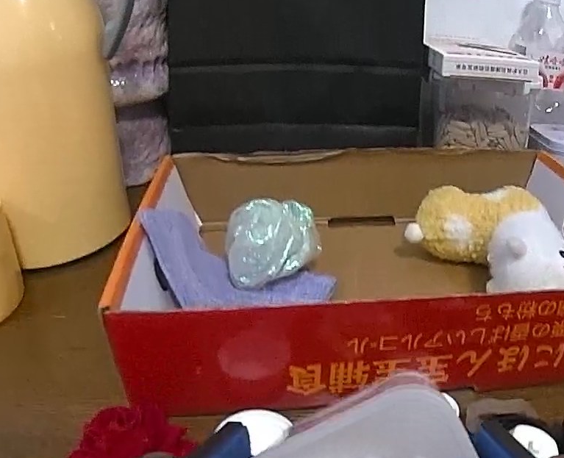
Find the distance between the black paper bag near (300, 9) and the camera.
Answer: 50.9 cm
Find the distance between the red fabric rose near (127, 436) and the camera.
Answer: 22.6 cm
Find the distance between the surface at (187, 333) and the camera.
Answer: 25.2 cm
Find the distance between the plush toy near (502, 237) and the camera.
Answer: 34.9 cm
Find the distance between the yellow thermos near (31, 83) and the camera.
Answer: 38.1 cm
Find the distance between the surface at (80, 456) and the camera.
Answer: 22.5 cm
